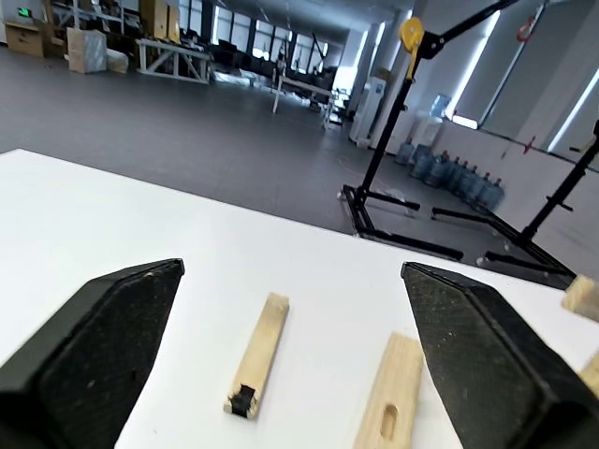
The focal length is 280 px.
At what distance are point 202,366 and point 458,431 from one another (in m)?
0.218

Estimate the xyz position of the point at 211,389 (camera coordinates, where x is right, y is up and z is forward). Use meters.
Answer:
(-0.070, -0.115, 0.226)

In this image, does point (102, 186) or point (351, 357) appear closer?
point (351, 357)

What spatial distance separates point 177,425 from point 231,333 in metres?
0.088

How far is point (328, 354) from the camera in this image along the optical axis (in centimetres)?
28.7

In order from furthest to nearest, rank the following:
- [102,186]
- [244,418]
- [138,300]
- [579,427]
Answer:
[102,186], [244,418], [138,300], [579,427]

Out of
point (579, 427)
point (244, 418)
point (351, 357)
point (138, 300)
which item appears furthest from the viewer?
point (351, 357)

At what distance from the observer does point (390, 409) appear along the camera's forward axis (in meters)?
0.236

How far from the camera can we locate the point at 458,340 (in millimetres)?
68

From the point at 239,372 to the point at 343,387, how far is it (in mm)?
98

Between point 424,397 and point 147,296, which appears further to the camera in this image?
point 424,397

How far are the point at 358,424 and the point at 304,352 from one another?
0.249 feet

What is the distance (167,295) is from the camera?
0.281 feet

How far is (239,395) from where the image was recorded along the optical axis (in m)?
0.216

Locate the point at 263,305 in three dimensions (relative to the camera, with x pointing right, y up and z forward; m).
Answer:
(-0.040, -0.068, 0.318)

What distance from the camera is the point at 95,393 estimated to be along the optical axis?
5.7cm

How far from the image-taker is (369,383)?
27.2cm

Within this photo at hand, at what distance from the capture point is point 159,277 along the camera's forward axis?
8.1 centimetres

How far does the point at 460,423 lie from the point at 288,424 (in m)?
0.189

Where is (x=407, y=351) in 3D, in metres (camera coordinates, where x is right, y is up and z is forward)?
(0.111, -0.109, 0.291)

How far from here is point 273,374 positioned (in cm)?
25.1

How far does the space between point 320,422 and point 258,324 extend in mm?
101
